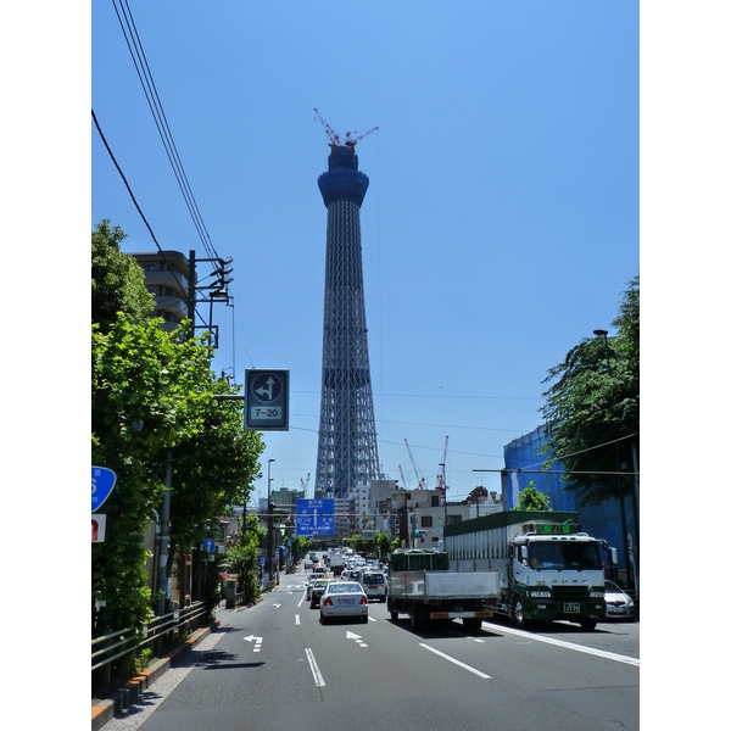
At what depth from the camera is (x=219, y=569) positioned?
33.4m

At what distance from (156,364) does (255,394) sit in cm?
337

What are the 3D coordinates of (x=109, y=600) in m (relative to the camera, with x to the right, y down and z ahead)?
(-4.25, 3.89, 13.30)

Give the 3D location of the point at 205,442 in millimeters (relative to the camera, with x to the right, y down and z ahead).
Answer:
(-4418, 2133, 22125)

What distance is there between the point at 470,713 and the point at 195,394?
26.4 ft

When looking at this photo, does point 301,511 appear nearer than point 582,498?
No

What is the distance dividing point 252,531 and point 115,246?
38133 millimetres

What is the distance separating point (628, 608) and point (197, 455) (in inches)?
653

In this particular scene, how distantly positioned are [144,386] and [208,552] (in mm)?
18561

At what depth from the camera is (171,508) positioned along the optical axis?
22781 mm

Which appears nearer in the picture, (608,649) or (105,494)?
(105,494)

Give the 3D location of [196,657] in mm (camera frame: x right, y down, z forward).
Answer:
(-4019, 6949, 19109)

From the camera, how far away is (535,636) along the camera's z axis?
854 inches

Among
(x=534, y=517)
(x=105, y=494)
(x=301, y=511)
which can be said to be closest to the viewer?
(x=105, y=494)

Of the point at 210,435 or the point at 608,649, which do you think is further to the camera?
the point at 210,435

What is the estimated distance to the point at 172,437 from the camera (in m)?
13.6

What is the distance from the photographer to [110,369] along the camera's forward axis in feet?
42.8

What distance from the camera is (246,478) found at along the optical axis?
23406mm

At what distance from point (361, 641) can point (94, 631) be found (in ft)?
34.0

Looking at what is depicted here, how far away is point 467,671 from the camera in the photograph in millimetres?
14438

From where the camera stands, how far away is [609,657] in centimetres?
1636

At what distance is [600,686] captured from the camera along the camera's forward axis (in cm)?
1240

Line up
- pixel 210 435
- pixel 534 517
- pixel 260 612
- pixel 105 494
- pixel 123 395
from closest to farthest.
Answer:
pixel 105 494
pixel 123 395
pixel 210 435
pixel 534 517
pixel 260 612
